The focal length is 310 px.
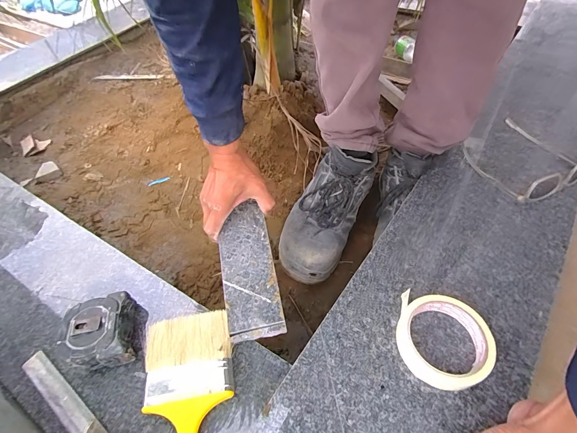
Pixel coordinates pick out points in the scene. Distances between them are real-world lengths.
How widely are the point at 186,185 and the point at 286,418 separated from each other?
0.50 meters

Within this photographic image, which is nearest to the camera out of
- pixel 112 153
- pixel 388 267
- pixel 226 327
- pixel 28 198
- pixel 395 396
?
pixel 395 396

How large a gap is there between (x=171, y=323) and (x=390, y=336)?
26.1cm

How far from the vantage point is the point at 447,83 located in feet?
1.41

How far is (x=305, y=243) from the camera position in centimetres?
50.1

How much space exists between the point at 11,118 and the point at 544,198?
4.328 ft

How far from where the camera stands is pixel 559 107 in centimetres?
62.5

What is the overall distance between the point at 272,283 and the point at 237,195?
0.423 ft

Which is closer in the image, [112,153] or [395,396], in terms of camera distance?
[395,396]

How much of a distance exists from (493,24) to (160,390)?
1.824 feet

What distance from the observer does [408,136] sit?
52.5cm

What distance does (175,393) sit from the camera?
13.31 inches

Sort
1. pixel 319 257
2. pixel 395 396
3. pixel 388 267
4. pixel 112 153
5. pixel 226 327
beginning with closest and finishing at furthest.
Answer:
1. pixel 395 396
2. pixel 226 327
3. pixel 388 267
4. pixel 319 257
5. pixel 112 153

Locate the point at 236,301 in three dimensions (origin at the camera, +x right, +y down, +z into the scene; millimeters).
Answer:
(-66, 108, 398)

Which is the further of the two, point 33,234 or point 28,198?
point 28,198

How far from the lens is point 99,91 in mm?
1019

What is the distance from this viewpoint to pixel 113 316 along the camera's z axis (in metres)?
0.38

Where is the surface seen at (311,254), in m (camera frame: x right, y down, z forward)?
(0.036, 0.059, 0.489)

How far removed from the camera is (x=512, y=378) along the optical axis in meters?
0.33

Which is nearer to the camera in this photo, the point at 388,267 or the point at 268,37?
the point at 388,267

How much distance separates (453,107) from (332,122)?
17.3 cm

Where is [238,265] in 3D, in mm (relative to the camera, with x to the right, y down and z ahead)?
(-68, 66, 422)

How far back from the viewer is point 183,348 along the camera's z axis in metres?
0.36
